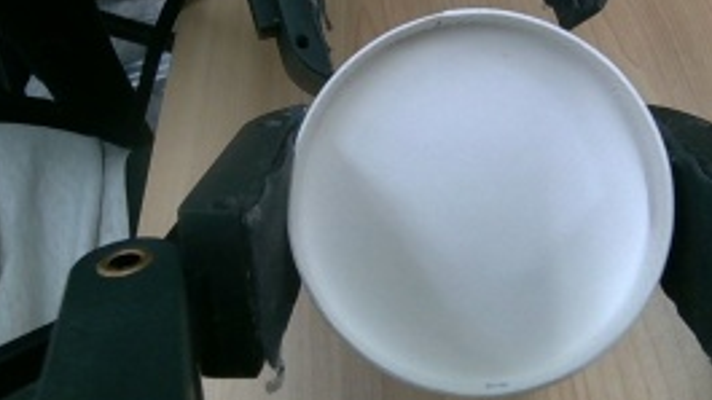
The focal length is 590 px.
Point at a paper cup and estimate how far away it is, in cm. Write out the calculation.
Location: (479, 202)
Endpoints: (482, 9), (482, 393)
Size in the image = 393 − 9 = 384 px
True size ≈ 5.1 cm
Depth = focal length × true size ÷ size in the image = 590 × 5.1 ÷ 384 = 7.8 cm
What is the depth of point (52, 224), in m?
0.31
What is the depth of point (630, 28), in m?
0.29
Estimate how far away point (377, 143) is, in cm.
8.2
